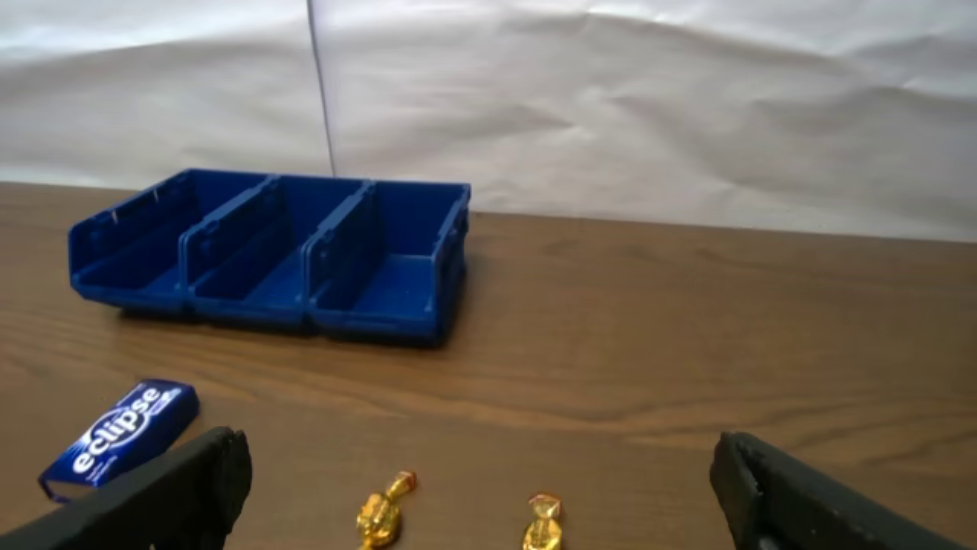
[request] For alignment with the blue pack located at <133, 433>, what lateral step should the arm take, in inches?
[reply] 8 in left
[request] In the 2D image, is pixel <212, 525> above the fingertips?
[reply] no
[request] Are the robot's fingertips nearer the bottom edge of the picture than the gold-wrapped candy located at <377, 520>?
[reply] no
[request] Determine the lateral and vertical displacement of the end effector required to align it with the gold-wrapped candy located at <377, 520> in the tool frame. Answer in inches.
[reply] 2 in left, 6 in down
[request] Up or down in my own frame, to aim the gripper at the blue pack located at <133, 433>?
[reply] down
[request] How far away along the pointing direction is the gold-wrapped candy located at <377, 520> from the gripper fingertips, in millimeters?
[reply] about 93 mm
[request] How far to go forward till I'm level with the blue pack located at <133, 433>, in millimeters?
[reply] about 133 mm
